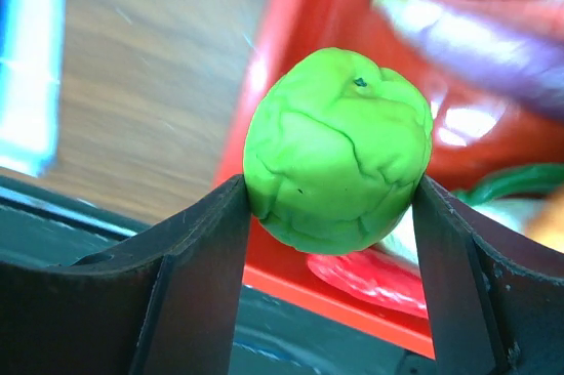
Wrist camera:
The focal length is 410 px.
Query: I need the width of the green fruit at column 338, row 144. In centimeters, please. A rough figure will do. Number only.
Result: 6
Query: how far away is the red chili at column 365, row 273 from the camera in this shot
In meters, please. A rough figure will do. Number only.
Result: 0.21
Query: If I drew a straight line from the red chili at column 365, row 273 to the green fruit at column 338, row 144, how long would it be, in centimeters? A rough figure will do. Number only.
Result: 12
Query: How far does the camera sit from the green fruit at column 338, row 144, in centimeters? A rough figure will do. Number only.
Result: 12
